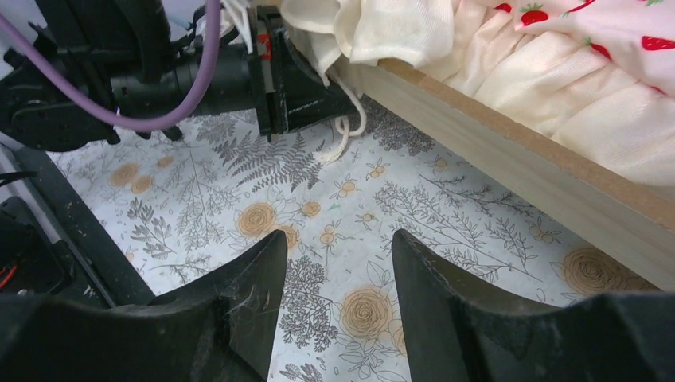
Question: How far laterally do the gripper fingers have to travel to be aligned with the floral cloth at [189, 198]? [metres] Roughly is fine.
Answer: left by 0.17 m

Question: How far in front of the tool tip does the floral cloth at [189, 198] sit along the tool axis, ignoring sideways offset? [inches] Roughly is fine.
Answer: 6 in

